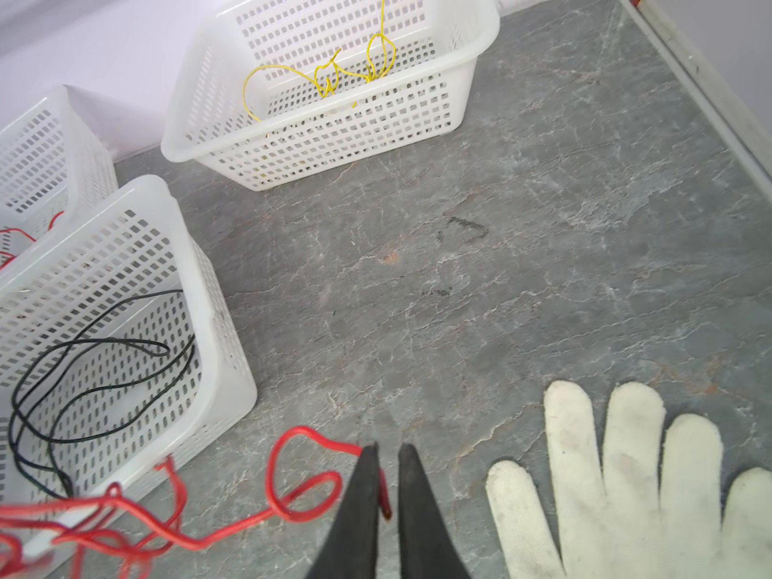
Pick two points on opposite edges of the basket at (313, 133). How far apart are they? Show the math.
Actual size ≈ 33.4 cm
Edges: (173, 95), (468, 95)
Apparent size = 468 - 173 = 295 px
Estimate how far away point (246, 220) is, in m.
0.415
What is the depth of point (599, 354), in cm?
24.6
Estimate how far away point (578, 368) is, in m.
0.245
